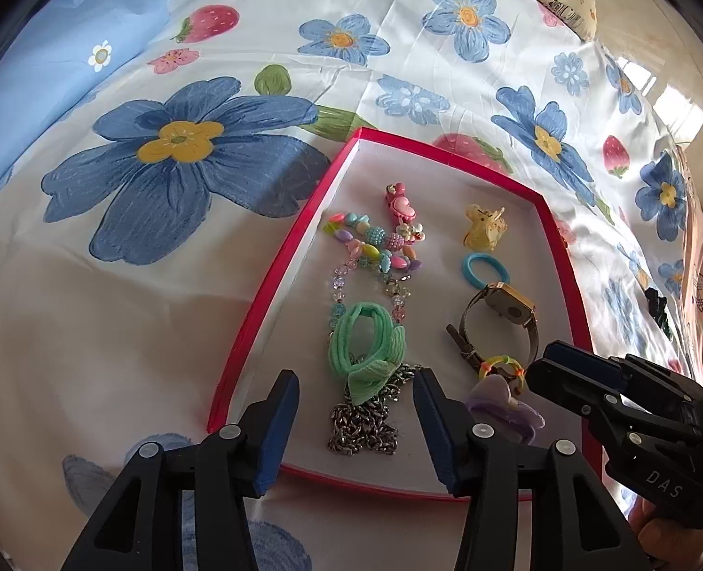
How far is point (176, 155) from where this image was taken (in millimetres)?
199

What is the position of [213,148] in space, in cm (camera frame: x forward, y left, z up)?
(21.3, 12.0, 12.1)

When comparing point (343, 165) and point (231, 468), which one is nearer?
point (231, 468)

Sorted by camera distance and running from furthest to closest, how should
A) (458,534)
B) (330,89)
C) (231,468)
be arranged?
1. (330,89)
2. (458,534)
3. (231,468)

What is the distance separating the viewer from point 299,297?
167 millimetres

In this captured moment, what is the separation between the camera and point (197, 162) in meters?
0.20

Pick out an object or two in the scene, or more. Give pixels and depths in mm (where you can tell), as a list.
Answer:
- purple clip [502,404]: 128 mm
- gold watch [507,310]: 177 mm
- green scrunchie [366,343]
- beaded necklace [375,254]
- silver chain [366,423]
- blue hair tie [485,268]

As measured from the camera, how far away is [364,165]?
25.8 cm

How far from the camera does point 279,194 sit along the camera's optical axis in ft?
0.66

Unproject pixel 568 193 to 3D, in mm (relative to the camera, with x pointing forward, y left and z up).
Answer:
(354, -346, 154)

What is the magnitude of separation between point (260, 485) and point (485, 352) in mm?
153

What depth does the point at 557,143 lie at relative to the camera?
43.7 cm

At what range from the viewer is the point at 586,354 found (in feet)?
0.40

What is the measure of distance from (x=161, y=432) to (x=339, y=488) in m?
0.09

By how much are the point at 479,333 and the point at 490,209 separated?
148mm

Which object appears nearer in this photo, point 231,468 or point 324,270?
point 231,468

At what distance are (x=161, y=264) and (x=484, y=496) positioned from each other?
18.5cm

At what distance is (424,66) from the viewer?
0.38 m
